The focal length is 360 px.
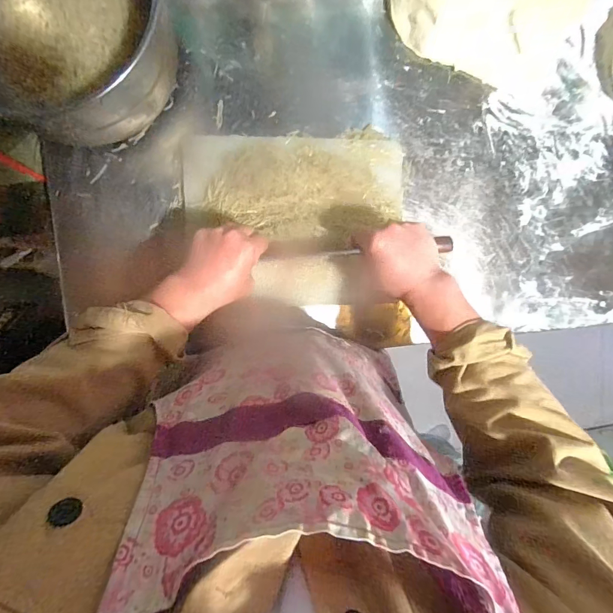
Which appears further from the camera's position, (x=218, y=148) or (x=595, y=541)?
(x=218, y=148)

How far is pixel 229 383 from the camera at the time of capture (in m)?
0.347

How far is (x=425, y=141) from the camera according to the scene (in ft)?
1.913

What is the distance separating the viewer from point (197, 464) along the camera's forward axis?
0.832ft

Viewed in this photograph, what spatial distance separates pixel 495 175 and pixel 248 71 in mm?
442

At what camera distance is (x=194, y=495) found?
229mm

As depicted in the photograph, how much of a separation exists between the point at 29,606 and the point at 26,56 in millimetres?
637

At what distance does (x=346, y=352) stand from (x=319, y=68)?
0.449m

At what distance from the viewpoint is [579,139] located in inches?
23.91

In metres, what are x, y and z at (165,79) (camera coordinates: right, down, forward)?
(-0.198, -0.318, 0.484)

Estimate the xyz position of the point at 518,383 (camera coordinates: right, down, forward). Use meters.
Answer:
(0.208, 0.074, 0.352)

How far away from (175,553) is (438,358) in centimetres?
30.9

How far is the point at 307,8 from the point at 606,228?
0.638 m

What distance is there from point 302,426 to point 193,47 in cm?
57.7

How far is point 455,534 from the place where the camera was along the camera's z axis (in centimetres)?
21.8

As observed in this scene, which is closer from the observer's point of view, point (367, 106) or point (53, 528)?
point (53, 528)

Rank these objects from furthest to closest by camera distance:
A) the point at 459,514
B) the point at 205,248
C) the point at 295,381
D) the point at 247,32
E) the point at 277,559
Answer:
the point at 247,32 → the point at 205,248 → the point at 295,381 → the point at 459,514 → the point at 277,559

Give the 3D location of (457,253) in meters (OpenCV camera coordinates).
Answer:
(0.265, -0.094, 0.617)

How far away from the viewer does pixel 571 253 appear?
2.089 feet

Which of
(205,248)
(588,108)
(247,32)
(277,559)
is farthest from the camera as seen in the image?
(588,108)

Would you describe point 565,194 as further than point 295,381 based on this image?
Yes

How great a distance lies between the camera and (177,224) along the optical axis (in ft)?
1.821

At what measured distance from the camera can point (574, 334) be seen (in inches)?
67.59
